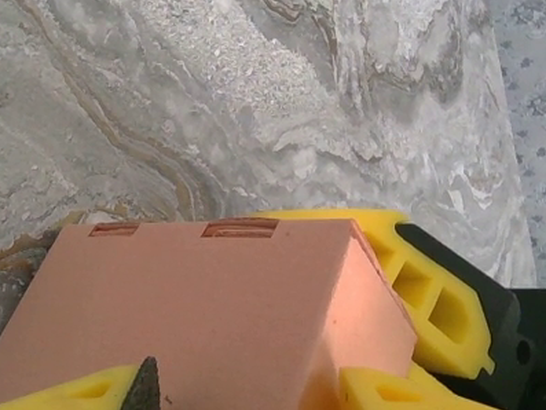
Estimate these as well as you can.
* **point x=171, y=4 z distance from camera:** 21.7 cm
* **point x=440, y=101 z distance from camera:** 46.3 cm
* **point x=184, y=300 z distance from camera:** 11.2 cm
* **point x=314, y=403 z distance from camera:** 9.1 cm
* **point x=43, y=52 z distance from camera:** 16.9 cm
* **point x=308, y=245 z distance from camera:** 10.5 cm
